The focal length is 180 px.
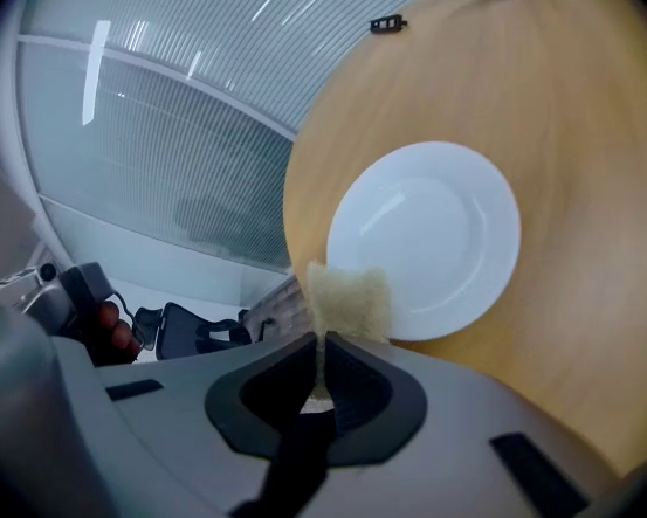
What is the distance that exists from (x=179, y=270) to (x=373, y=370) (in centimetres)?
193.7

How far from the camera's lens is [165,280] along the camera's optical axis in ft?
5.005

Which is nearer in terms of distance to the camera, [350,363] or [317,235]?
[350,363]

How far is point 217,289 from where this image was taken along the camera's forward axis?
5.877 feet

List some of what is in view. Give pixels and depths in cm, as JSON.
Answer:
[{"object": "sponge", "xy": [346, 298], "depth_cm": 12.9}, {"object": "plate", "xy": [431, 248], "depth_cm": 10.7}]

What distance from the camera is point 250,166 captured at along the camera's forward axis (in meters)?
0.767

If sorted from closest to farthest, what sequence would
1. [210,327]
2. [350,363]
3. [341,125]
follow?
[350,363]
[341,125]
[210,327]

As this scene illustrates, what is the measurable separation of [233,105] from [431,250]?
2.717ft

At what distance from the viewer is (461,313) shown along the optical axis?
8.1 cm

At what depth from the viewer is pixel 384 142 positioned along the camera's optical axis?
16.6cm

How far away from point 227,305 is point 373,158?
257.7 cm

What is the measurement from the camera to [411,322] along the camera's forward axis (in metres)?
0.103

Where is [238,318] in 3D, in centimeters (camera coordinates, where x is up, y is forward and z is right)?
(-82.5, 224.5, -116.5)

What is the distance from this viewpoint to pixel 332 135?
0.269 m

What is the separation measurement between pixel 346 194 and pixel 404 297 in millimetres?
116

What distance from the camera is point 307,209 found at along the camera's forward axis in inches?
10.39

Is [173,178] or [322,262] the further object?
[173,178]

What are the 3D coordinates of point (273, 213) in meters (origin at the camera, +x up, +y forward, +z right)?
(0.280, 1.048, -0.311)
